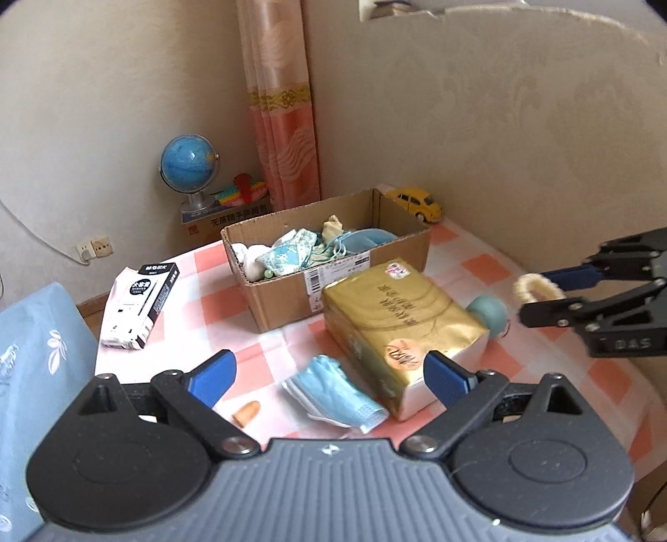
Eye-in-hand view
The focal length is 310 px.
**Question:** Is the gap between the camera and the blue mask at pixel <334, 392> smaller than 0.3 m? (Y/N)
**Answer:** Y

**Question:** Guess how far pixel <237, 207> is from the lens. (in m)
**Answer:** Pixel <237, 207> sits about 1.022 m away.

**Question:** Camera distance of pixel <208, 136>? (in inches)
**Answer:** About 41.6 in.

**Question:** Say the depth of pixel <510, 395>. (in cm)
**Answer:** Roughly 7.9 cm from the viewpoint.

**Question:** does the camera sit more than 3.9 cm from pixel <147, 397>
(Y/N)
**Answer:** Y

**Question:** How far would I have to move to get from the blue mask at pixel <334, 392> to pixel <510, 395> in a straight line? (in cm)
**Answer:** The distance is about 17.0 cm.

